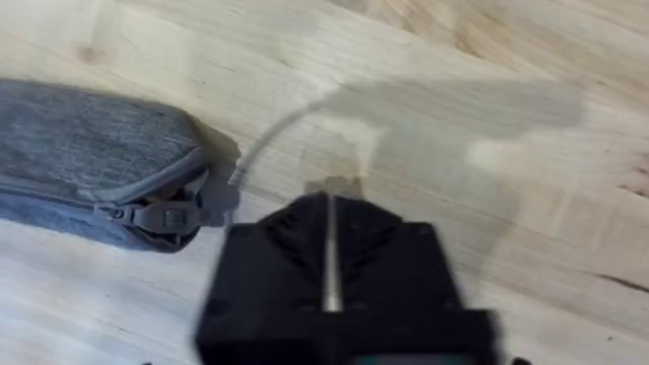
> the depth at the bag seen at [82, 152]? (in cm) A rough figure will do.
20 cm.
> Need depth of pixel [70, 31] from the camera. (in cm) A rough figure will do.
25 cm.
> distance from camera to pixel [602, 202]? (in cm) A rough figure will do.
25 cm.
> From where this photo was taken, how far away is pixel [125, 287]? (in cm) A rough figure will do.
28 cm.
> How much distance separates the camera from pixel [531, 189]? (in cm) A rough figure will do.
25 cm.
